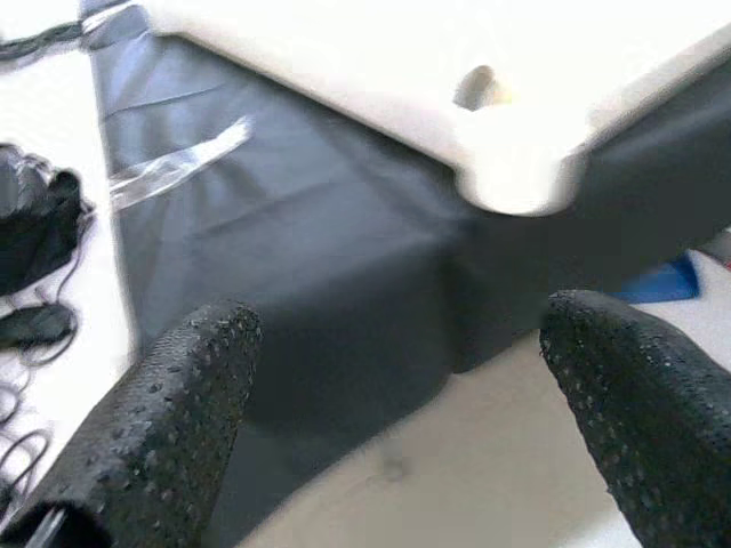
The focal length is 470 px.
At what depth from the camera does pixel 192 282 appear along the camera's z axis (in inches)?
9.06

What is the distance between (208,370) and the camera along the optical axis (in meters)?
0.074

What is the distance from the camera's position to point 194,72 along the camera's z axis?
0.430m

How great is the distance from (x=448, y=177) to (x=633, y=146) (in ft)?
0.364

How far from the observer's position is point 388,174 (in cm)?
27.8

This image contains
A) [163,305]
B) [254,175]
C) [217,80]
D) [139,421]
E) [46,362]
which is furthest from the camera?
[46,362]

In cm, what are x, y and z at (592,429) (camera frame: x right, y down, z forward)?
(4.0, 2.9, 8.4)

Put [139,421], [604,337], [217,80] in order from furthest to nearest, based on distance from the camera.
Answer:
[217,80] → [604,337] → [139,421]

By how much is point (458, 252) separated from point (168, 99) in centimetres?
29.4

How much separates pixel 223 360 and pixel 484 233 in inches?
7.57

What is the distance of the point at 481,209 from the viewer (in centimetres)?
25.1

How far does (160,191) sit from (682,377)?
292 millimetres

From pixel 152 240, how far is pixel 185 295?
0.188 ft

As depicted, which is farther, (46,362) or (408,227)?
(46,362)

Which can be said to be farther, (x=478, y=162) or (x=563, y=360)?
(x=478, y=162)

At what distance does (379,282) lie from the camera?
0.236 metres

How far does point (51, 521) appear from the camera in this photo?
5.2 centimetres

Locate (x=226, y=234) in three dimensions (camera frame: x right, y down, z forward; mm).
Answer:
(-77, -20, 252)

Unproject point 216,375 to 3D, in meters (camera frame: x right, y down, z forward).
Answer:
(-0.025, 0.017, 0.076)

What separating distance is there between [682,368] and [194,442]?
7.2 centimetres

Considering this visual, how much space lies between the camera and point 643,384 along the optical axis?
7.0cm

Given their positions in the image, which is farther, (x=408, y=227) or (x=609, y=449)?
(x=408, y=227)

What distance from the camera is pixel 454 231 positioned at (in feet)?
0.790
